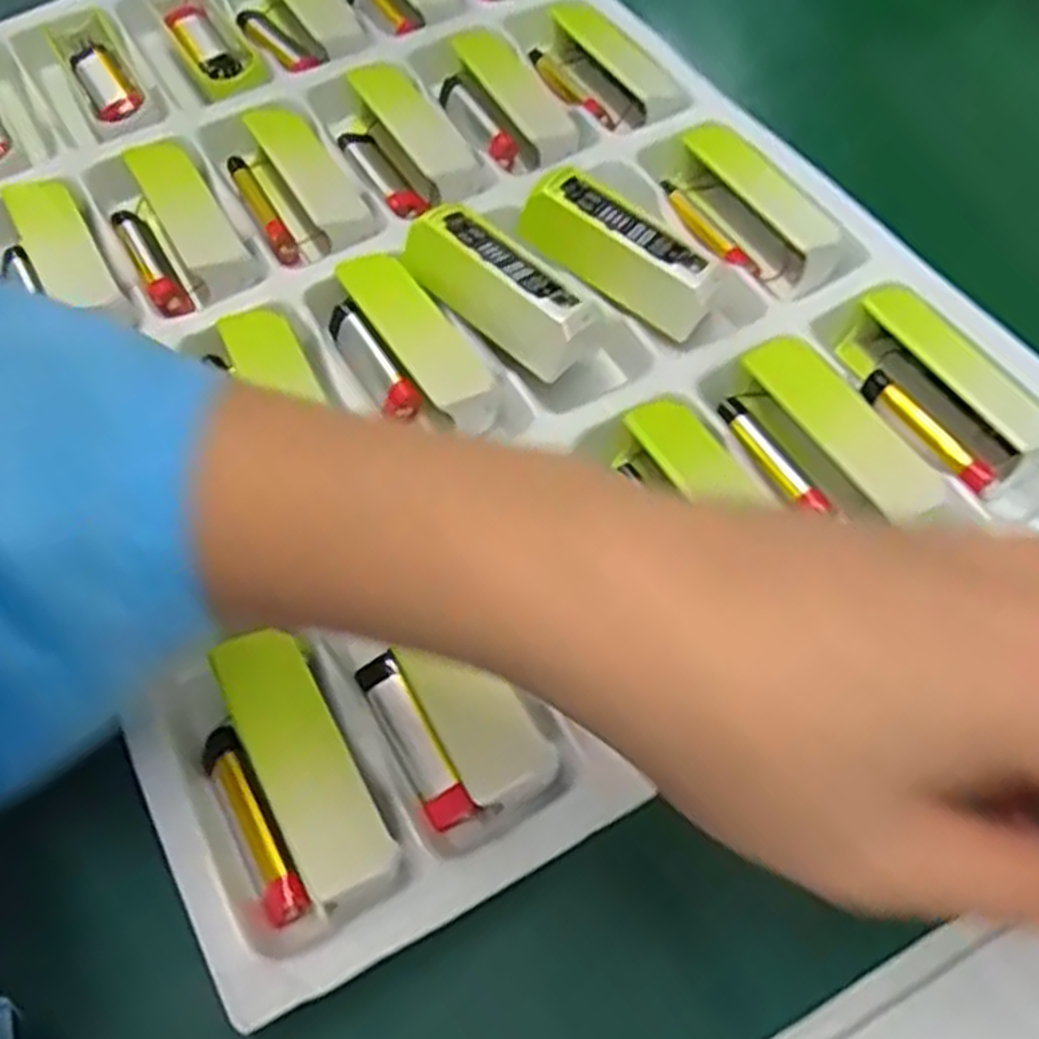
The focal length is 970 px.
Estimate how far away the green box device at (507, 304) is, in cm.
35.1
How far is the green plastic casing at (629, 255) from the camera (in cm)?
36.1
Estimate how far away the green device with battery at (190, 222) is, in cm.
38.8
